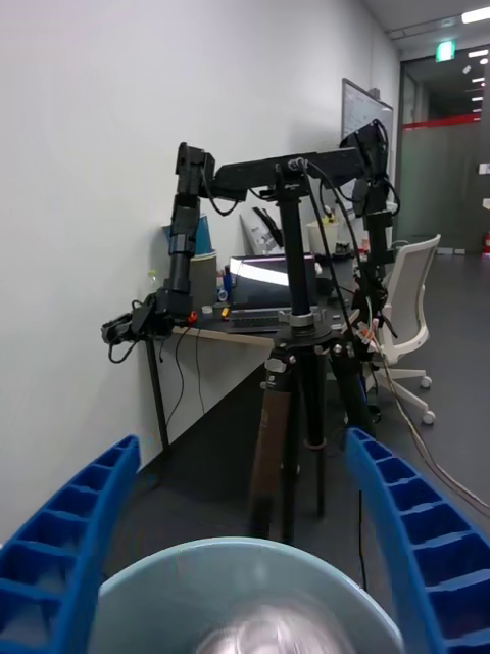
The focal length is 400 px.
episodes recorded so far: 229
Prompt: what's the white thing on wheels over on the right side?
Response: an office chair

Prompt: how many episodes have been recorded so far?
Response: 229 episodes have been recorded so far.

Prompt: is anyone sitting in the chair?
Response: No, the chair is empty.

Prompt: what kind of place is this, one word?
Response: office

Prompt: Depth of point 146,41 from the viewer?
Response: around 1.55 m

